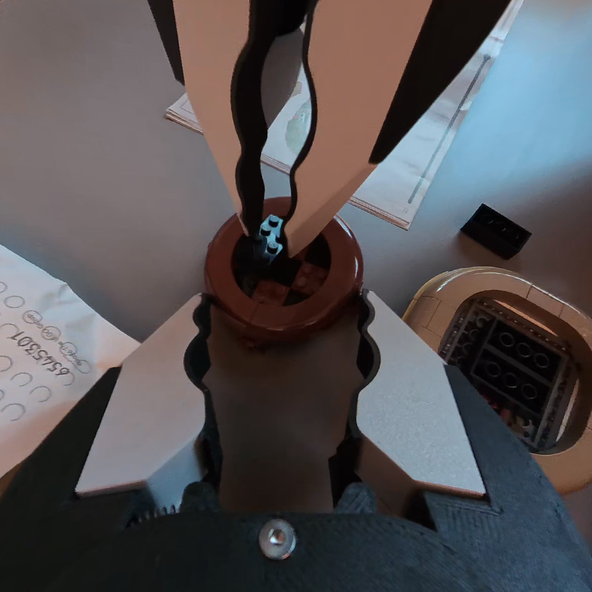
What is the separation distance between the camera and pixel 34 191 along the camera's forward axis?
7.33 inches

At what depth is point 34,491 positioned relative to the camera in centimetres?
5.6

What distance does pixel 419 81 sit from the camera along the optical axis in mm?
79

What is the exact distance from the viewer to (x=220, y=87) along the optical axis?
3.98 inches

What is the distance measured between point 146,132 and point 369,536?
24.5 cm

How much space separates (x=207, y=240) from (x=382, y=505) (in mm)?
155

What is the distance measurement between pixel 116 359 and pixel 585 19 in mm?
445

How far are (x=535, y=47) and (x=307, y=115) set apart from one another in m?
0.20

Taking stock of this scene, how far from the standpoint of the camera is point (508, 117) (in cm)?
24.0

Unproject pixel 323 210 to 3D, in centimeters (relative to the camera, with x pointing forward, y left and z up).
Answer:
(11.6, -0.9, 3.0)

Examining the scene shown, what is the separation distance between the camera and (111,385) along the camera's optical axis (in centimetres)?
8.1

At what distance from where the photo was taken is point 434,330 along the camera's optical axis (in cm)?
13.8

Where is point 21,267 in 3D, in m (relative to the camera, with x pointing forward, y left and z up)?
(0.130, 0.117, 0.011)

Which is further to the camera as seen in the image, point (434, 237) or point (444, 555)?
point (434, 237)

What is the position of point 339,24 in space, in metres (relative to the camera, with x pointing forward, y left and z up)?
(0.078, -0.010, 0.062)

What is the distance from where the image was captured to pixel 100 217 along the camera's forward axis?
0.598ft

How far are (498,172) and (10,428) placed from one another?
0.28m

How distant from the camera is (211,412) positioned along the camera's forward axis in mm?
75
